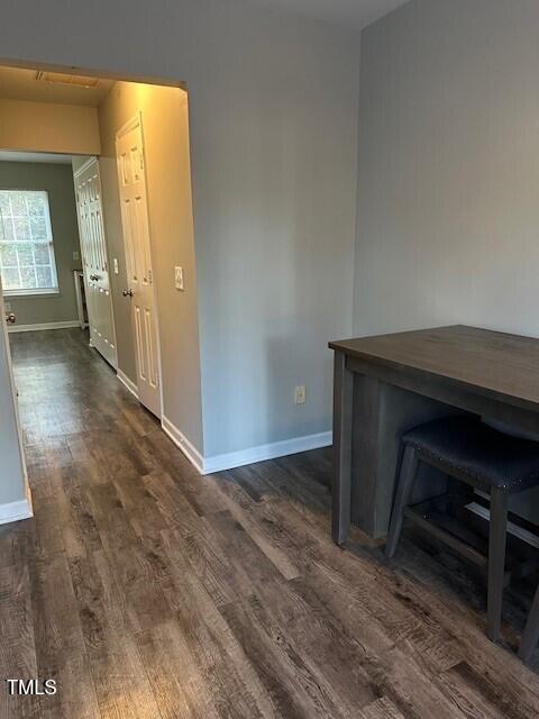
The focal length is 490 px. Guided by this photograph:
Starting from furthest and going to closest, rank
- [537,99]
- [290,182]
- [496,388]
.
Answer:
[290,182]
[537,99]
[496,388]

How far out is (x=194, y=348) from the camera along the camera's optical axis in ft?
8.97

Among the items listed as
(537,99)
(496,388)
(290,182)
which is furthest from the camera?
(290,182)

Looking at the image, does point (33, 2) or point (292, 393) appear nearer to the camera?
point (33, 2)

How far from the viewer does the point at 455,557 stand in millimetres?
2041

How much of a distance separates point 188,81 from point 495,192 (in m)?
1.52

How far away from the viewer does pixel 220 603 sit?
1812 millimetres

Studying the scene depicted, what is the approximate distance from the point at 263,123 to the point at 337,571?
2.21m

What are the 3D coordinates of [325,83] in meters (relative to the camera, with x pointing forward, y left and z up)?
(2.69, -0.31, 1.53)

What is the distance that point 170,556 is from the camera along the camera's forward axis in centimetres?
209

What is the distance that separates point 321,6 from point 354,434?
2.10m

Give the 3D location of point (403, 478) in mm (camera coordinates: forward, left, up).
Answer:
(1928, -533, -470)

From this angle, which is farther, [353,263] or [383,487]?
[353,263]

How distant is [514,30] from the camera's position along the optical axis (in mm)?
1921

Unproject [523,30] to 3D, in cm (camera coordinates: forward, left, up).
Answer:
(189, -99, 128)

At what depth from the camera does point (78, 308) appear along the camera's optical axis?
752 cm

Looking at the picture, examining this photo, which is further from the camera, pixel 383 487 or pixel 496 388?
pixel 383 487

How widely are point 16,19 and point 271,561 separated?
8.00ft

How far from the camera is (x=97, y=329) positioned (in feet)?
18.8

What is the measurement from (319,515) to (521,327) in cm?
126

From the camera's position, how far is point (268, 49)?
250cm

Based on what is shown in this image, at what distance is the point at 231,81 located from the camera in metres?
2.44

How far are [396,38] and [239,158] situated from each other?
998 millimetres
